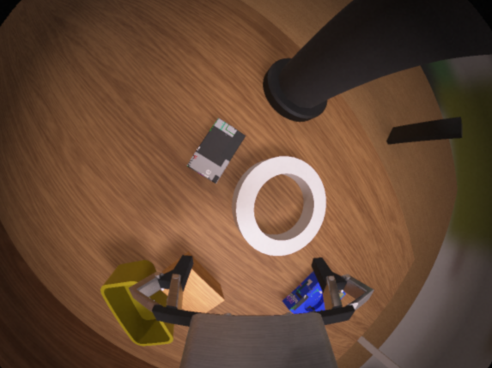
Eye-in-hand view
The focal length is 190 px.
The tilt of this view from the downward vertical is 15°.
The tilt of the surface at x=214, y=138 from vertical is 90°.
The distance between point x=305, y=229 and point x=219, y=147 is 13.5 cm.
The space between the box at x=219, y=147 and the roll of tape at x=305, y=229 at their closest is 2.2 cm.
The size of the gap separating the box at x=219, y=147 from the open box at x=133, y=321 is 11.9 cm.
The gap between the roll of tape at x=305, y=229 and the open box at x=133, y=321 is 11.1 cm.
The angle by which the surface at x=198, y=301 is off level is 0°.
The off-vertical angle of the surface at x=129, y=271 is 0°.
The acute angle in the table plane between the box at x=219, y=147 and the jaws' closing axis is 60°.
